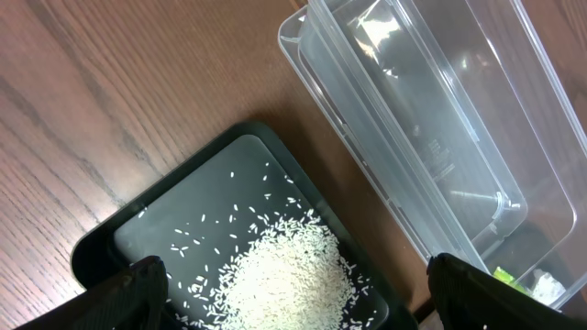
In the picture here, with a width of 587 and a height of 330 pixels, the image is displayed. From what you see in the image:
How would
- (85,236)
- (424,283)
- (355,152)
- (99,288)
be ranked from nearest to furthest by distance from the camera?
(99,288), (85,236), (355,152), (424,283)

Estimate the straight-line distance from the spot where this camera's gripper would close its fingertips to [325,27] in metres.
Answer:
0.162

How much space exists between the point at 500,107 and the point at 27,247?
0.495m

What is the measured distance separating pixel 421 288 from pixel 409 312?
2.9cm

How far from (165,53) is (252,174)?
0.135 metres

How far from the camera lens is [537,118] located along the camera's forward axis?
356 mm

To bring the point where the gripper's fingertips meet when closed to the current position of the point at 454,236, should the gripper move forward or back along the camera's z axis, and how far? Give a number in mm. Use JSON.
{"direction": "forward", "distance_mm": 125}

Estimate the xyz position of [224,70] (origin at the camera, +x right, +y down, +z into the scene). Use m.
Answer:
(-0.067, -0.089, 0.277)

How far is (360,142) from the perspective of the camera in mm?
299

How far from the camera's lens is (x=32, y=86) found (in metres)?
0.247

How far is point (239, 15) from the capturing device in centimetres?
27.7

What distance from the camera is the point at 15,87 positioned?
0.804ft

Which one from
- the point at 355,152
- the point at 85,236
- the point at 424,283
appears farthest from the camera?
the point at 424,283

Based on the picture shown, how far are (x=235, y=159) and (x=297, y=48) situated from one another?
12.3 centimetres

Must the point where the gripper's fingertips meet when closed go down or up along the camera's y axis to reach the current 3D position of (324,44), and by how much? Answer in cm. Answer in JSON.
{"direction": "up", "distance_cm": 12.5}

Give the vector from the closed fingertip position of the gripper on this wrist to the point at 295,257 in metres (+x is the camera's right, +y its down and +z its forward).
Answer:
(0.001, 0.058, 0.203)

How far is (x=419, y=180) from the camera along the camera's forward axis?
211 mm

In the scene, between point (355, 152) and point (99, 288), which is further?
point (355, 152)

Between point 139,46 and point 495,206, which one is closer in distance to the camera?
point 139,46

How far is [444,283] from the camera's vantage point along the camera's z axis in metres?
0.088

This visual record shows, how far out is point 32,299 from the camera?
255mm

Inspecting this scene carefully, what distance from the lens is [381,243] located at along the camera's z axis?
31.8 cm

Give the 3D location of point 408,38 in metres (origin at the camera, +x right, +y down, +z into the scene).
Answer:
(0.118, -0.133, 0.311)

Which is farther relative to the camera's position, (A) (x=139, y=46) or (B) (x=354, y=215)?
(B) (x=354, y=215)

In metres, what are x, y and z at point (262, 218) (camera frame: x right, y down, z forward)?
(-0.032, 0.051, 0.290)

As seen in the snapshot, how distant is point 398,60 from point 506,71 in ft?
0.471

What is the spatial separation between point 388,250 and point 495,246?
0.447ft
